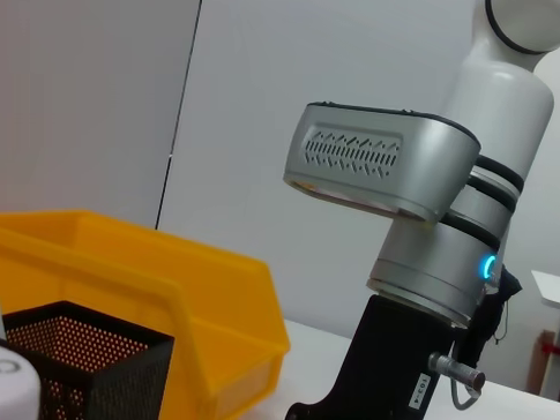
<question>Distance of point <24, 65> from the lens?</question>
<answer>0.619 m from the camera.</answer>
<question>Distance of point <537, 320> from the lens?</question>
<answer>2.757 m from the camera.</answer>
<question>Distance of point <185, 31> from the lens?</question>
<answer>0.880 m from the camera.</answer>
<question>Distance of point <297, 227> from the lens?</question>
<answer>0.885 m from the camera.</answer>
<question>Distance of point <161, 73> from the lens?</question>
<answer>0.850 m from the camera.</answer>
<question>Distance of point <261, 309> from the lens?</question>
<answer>0.561 m from the camera.</answer>
